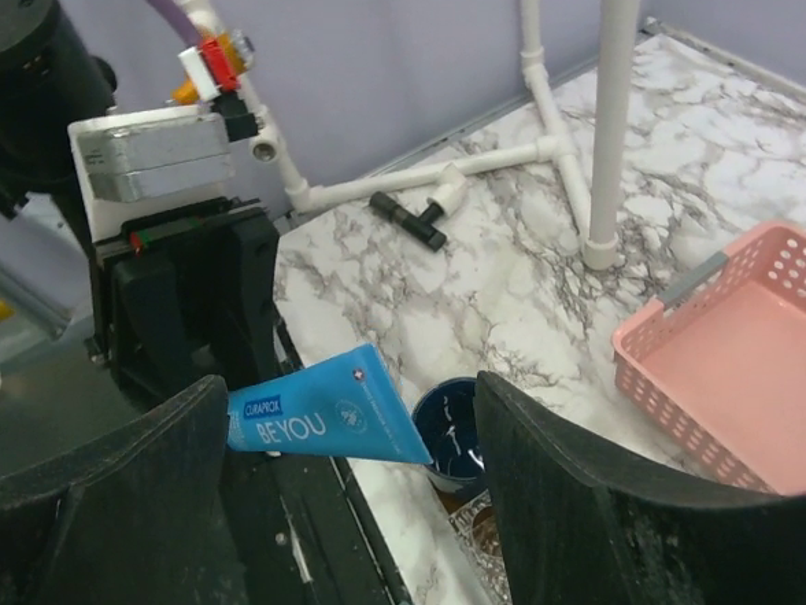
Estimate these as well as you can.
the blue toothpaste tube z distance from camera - 190 mm
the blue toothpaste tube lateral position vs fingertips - 6 mm to the left
